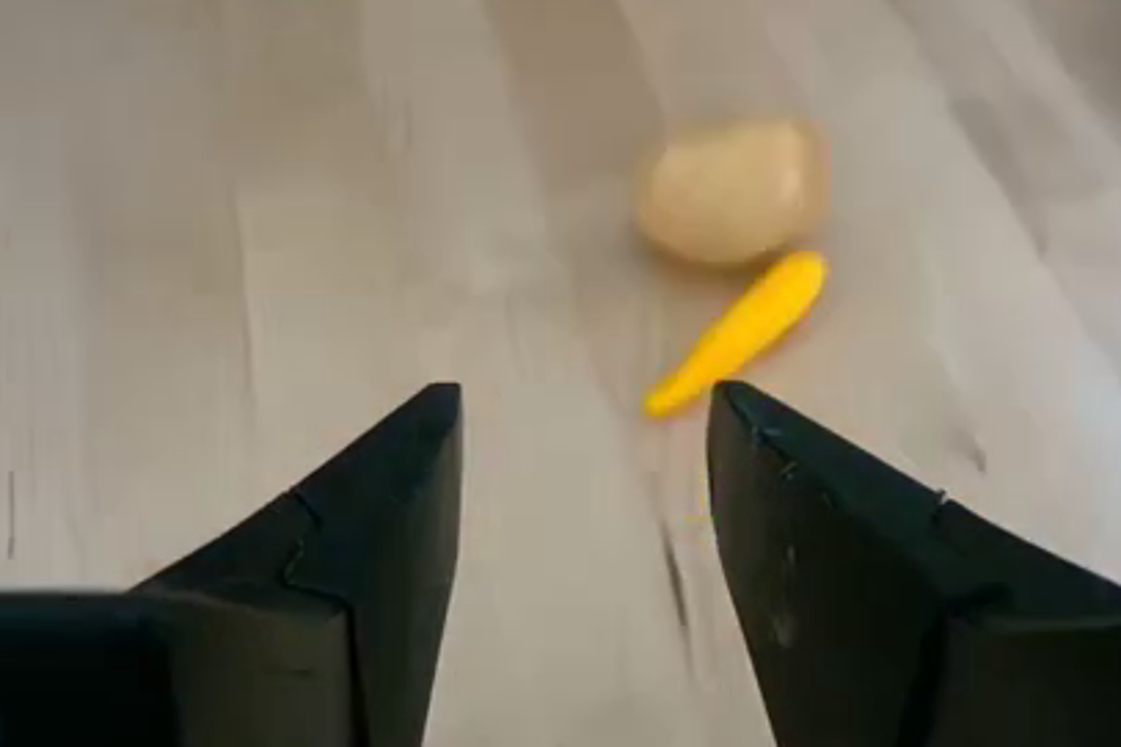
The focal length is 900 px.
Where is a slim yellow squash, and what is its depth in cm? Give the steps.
Pixel: (767, 312)
Edge pixels: (664, 414), (821, 256)
Size in the image = √((821 − 664)² + (414 − 256)²) = 223 px
Physical size ≈ 6.4 cm
Distance from the camera = focal length × physical size / size in the image = 900 × 6.4 / 223 = 25.8 cm
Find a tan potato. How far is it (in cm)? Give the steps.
Pixel: (731, 191)
Edge pixels: (638, 213), (825, 176)
Size in the image = √((825 − 638)² + (213 − 176)²) = 191 px
Physical size ≈ 5.4 cm
Distance from the camera = focal length × physical size / size in the image = 900 × 5.4 / 191 = 25.4 cm
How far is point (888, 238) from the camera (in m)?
0.270
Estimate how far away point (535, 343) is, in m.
0.253
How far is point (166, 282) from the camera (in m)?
0.265
